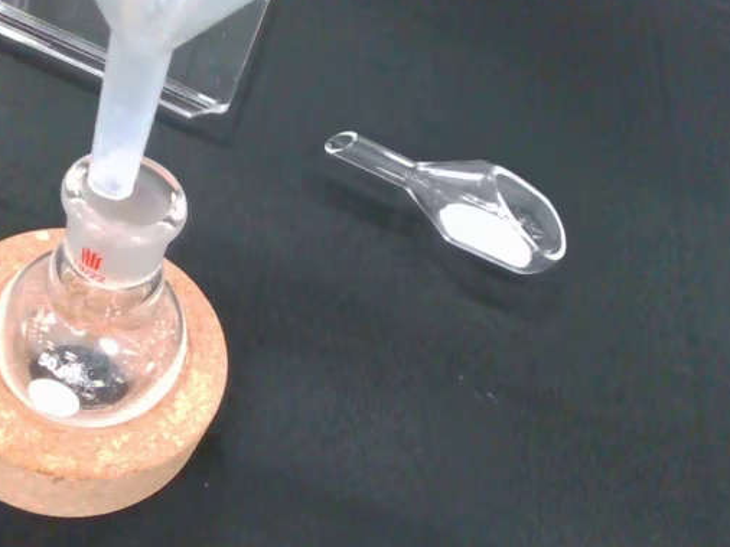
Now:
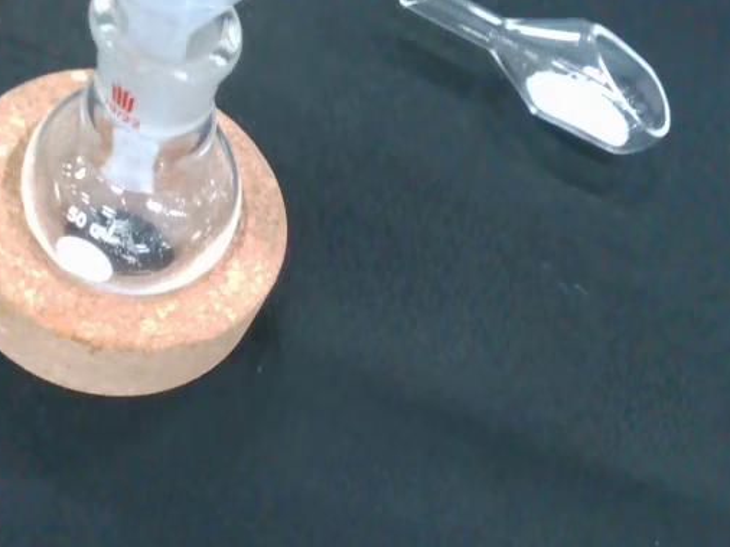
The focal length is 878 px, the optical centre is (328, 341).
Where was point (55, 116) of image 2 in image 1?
[25, 274]
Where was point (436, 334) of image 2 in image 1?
[365, 444]
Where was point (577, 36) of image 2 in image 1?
[480, 176]
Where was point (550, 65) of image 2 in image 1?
[459, 199]
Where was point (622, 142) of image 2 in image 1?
[525, 263]
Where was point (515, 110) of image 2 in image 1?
[430, 238]
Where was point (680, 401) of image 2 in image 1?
[585, 496]
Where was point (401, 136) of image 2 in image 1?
[330, 266]
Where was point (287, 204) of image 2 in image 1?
[228, 338]
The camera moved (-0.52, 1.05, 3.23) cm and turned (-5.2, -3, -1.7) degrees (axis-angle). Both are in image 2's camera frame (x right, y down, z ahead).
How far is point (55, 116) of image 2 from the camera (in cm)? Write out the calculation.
In image 1: (25, 274)
Lens distortion: small
Corrected for the turn = (25, 274) rotated by (5.2, 3, 1.7) degrees = (76, 187)
Disparity in y = 187 - 116 = 71 px
Pixels from centre = 187 - 341 = -154 px
Depth = (focal length × move down - pixels from centre × move ahead) / disparity = (878 × 1.05 - (-154) × 3.23) / 71 = (921.9 - (-497.42)) / 71 = 1419.32 / 71 = 20.0 cm
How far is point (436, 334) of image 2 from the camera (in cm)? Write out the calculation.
In image 1: (365, 444)
Lens distortion: small
Corrected for the turn = (365, 444) rotated by (5.2, 3, 1.7) degrees = (409, 366)
Disparity in y = 366 - 334 = 32 px
Pixels from centre = 366 - 341 = 25 px
Depth = (focal length × move down - pixels from centre × move ahead) / disparity = (878 × 1.05 - 25 × 3.23) / 32 = (921.9 - 80.75) / 32 = 841.15 / 32 = 26.3 cm
